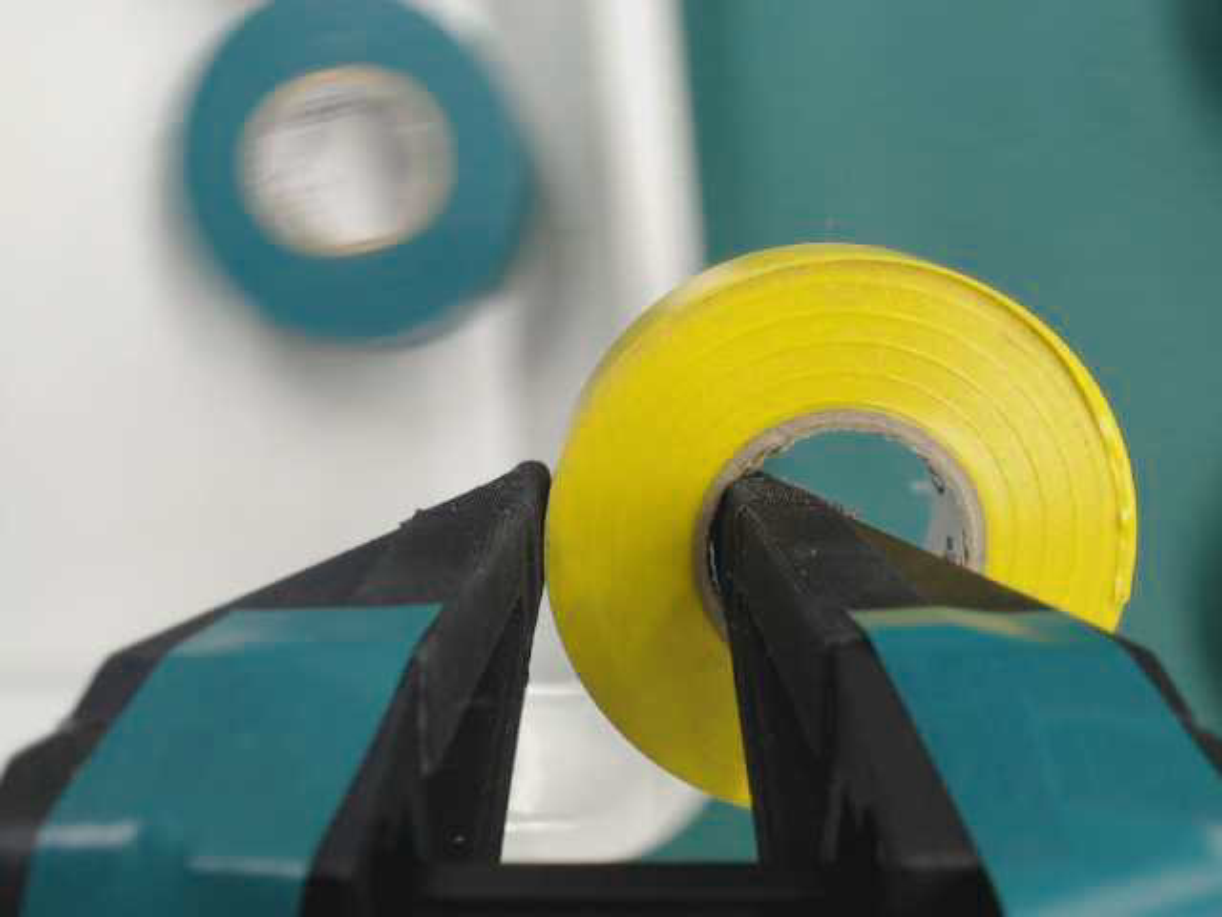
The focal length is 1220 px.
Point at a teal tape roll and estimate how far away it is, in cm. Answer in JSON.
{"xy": [316, 56], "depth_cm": 24.1}
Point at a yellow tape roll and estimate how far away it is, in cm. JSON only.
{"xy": [799, 339], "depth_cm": 14.4}
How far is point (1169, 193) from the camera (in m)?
0.24
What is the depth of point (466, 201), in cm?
23.7
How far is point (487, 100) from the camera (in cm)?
23.7
